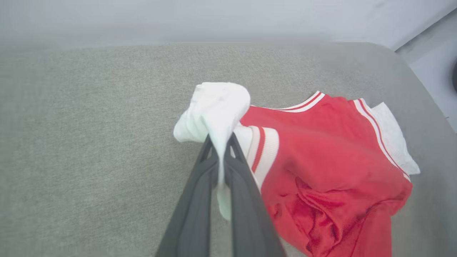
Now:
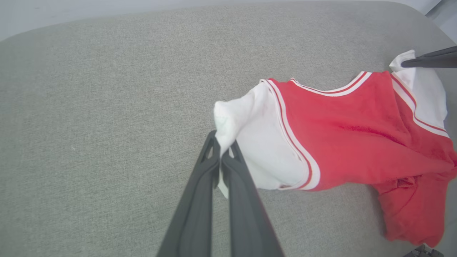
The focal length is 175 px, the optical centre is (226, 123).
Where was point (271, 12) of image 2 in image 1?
[252, 66]
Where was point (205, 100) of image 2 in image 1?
[156, 214]
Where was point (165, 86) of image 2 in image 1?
[101, 194]
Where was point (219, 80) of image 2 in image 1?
[178, 179]
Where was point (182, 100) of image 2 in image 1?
[124, 216]
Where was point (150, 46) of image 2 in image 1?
[86, 121]
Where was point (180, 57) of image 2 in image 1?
[127, 141]
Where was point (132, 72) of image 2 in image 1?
[55, 168]
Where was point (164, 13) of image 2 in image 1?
[113, 62]
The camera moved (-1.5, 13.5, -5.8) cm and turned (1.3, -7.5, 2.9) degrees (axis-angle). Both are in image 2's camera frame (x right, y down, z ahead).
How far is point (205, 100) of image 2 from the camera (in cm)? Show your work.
In image 1: (156, 214)
Lens distortion: small
Corrected for the turn = (156, 214) rotated by (-1.3, 7.5, -2.9) degrees = (185, 218)
Shift in y = 218 - 100 = 118 px
Pixels from centre = 218 - 123 = 95 px
Depth = (focal length * move down - pixels from centre * move ahead) / shift = (175 * 13.5 - 95 * (-5.8)) / 118 = (2362.5 - (-551)) / 118 = 2913.5 / 118 = 24.7 cm
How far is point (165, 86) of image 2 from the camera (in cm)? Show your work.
In image 1: (101, 194)
Lens distortion: small
Corrected for the turn = (101, 194) rotated by (-1.3, 7.5, -2.9) degrees = (135, 198)
Shift in y = 198 - 86 = 112 px
Pixels from centre = 198 - 123 = 75 px
Depth = (focal length * move down - pixels from centre * move ahead) / shift = (175 * 13.5 - 75 * (-5.8)) / 112 = (2362.5 - (-435)) / 112 = 2797.5 / 112 = 25.0 cm
